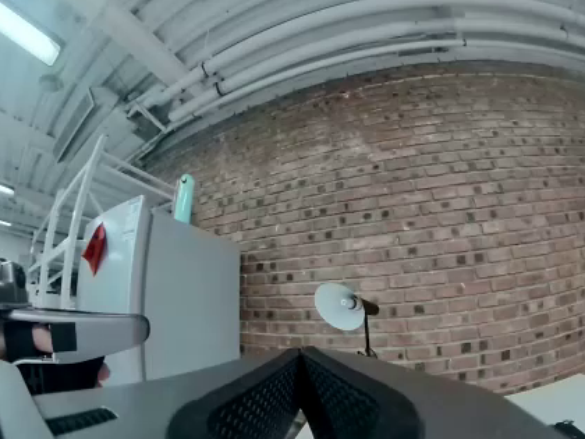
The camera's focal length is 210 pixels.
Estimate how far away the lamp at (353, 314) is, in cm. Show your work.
Real span ≈ 10.6 cm
Edges: (341, 329), (365, 300)
Span in the image = sqrt((365 - 341)^2 + (329 - 300)^2) = 38 px
Distance = focal length * real span / span in the image = 210 * 10.6 / 38 = 58.6 cm
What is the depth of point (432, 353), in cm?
69.8
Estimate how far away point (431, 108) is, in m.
0.90
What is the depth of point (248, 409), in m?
0.07
